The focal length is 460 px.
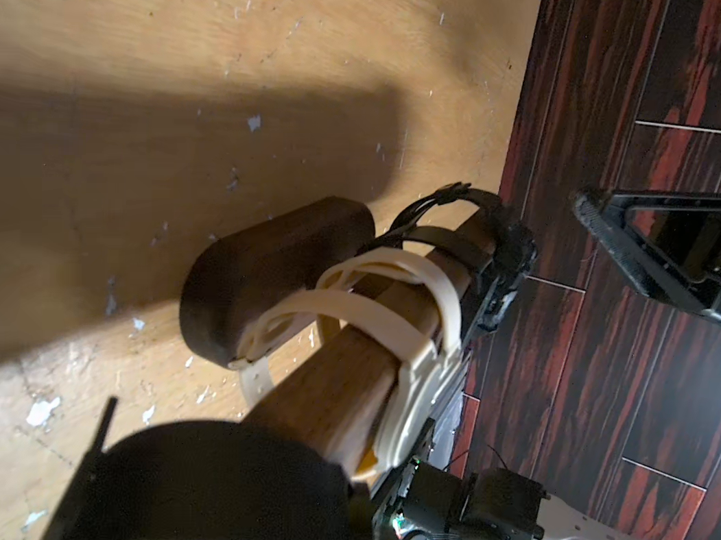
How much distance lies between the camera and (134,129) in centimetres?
13.7

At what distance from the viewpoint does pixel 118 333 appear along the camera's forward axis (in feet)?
0.485

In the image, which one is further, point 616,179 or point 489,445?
point 489,445

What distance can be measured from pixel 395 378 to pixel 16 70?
11.7 centimetres

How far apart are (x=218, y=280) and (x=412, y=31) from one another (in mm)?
212

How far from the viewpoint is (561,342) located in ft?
2.369

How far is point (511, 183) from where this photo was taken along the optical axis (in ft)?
2.336

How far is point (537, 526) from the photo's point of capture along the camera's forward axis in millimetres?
451

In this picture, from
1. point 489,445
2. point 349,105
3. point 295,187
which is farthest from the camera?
point 489,445

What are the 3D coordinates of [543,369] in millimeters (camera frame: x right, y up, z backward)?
(289, -149, -740)

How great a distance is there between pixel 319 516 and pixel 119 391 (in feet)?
0.330

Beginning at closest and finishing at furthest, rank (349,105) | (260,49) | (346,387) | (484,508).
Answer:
(346,387) → (260,49) → (349,105) → (484,508)

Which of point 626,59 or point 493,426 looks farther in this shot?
point 493,426

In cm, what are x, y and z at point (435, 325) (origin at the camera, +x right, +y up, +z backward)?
(2.5, -1.8, -15.7)

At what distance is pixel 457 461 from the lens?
832 millimetres

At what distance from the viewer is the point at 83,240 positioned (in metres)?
0.130

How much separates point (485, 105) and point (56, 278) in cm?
46.6

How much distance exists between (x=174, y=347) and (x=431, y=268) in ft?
0.330

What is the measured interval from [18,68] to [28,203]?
3.0cm

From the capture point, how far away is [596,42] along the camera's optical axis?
638 mm

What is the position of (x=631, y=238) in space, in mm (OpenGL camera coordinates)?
(152, 16, -267)

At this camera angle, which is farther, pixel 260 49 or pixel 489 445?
pixel 489 445

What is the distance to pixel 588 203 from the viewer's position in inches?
11.10
